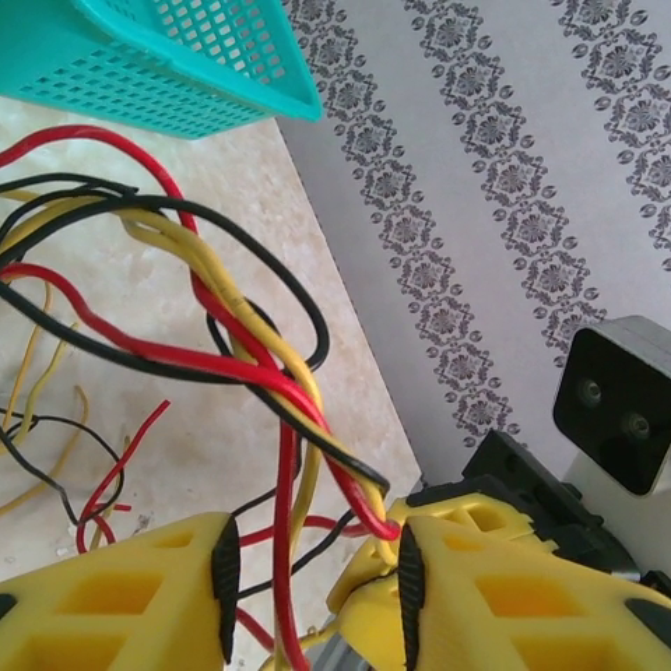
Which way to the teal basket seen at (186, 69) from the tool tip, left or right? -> left
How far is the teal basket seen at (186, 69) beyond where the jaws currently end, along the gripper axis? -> 23.5 cm
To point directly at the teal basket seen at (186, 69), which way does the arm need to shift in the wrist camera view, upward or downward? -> up
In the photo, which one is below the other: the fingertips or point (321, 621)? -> point (321, 621)
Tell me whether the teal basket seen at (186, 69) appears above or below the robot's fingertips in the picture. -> above
